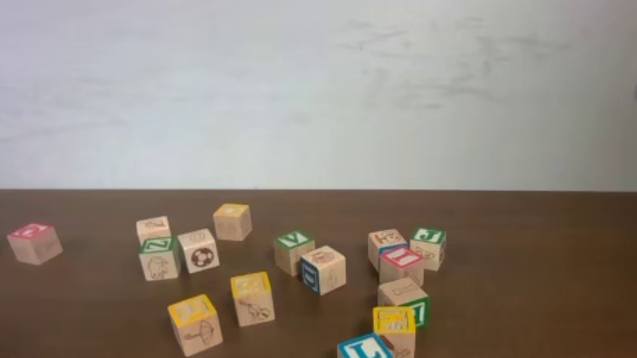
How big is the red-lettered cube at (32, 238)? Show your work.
Actual span ~ 4.0 cm
Edge pixels: (26, 225), (44, 260)
Apparent span = sqrt((44 - 26)**2 + (260 - 225)**2) = 39 px
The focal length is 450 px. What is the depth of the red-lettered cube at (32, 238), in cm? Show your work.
Depth = focal length * actual span / apparent span = 450 * 4.0 / 39 = 46.2 cm
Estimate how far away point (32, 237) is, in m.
0.453
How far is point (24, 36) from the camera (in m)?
0.538
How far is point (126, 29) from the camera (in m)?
0.534
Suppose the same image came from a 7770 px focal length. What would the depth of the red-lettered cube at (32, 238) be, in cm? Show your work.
Depth = focal length * actual span / apparent span = 7770 * 4.0 / 39 = 796.9 cm
